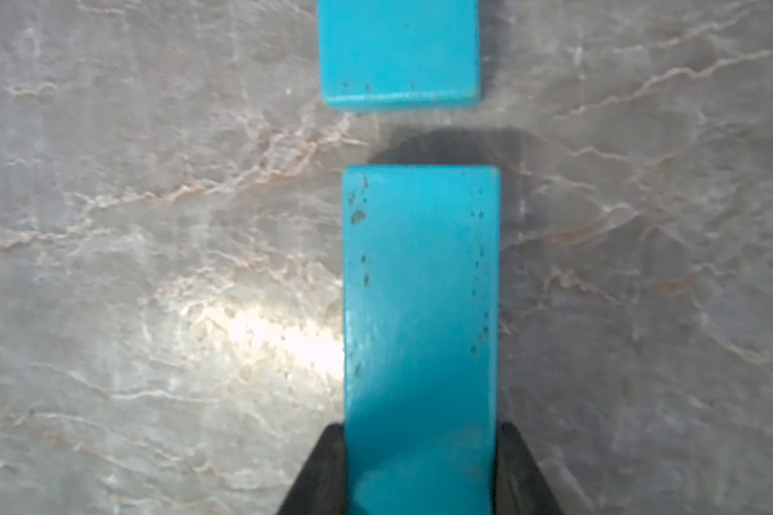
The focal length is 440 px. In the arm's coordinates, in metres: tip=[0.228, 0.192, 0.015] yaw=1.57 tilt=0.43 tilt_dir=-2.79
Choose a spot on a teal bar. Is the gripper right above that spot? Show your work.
Teal bar: pixel (421, 215)
Going straight down, the gripper lands at: (413, 458)
Gap right in the picture ~ 0.004 m
Gap up in the picture ~ 0.050 m
Picture right, in the arm's axes = (cos(yaw), sin(yaw)) = (cos(1.57), sin(1.57)) = (0.001, 1.000)
Picture up, in the arm's axes = (-sin(yaw), cos(yaw)) = (-1.000, 0.001)
Move = gap right * picture right + gap up * picture up = 0.004 * (0.001, 1.000) + 0.050 * (-1.000, 0.001) = (-0.050, 0.004) m
Goal = tip + move = (0.228, 0.192) + (-0.050, 0.004) = (0.178, 0.196) m
Length of the move = sqrt((-0.050)**2 + 0.004**2) = 0.050 m
Lined up (within 0.02 m)? 0.050 >= 0.02, so no
